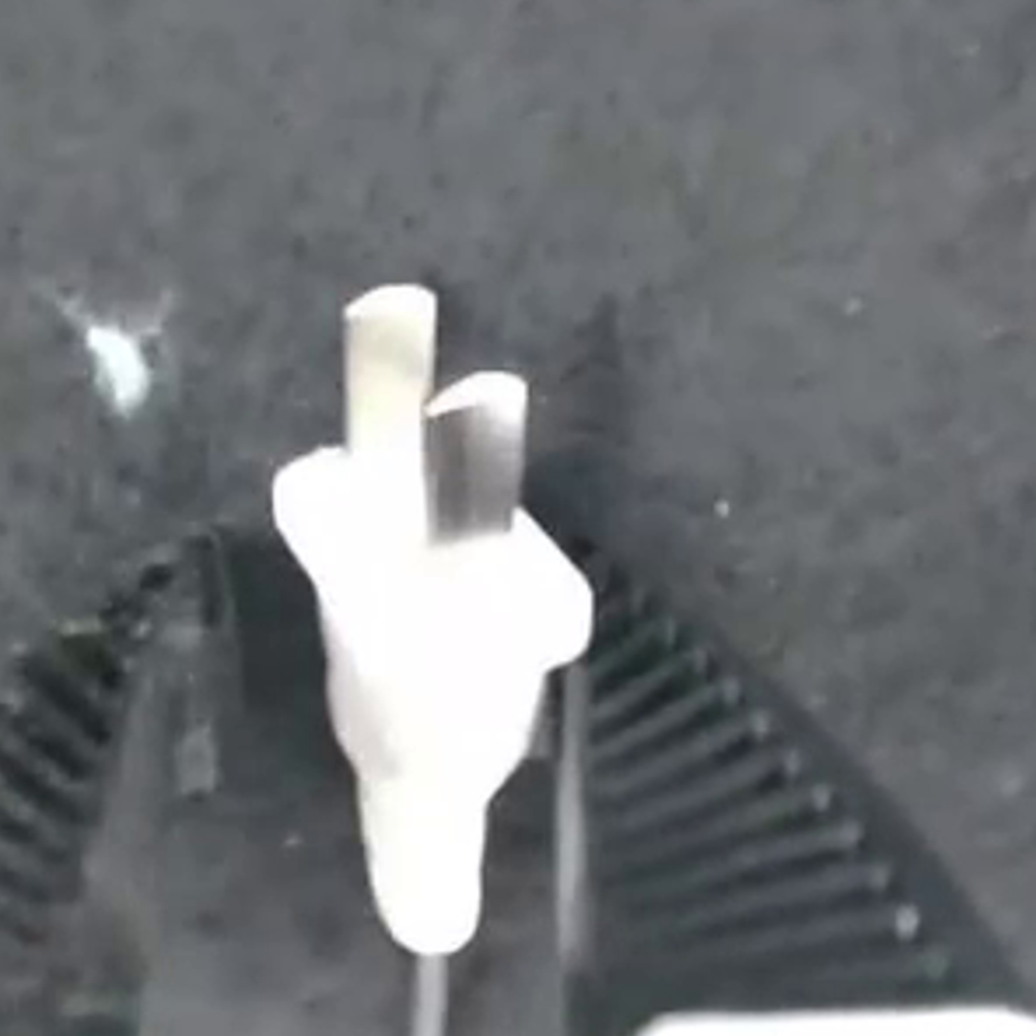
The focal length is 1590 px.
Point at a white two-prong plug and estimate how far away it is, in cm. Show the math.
Location: (449, 596)
Edges: (326, 643), (583, 576)
Span in the image = sqrt((583 - 326)^2 + (643 - 576)^2) = 266 px
True span ≈ 1.8 cm
Distance from the camera = focal length * true span / span in the image = 1590 * 1.8 / 266 = 10.8 cm
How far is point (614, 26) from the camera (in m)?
0.097
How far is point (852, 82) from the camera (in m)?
0.098
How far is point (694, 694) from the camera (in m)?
0.103
